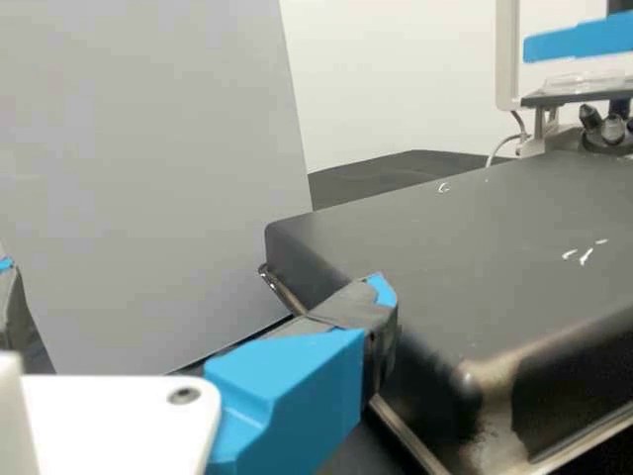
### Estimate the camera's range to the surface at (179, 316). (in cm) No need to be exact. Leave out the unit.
40

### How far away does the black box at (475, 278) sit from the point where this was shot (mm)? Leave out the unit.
241

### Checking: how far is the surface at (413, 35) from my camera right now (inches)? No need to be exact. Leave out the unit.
45

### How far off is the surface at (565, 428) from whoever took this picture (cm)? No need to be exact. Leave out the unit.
18

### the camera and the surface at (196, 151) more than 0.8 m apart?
No.

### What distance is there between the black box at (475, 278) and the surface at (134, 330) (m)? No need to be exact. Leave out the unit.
0.29

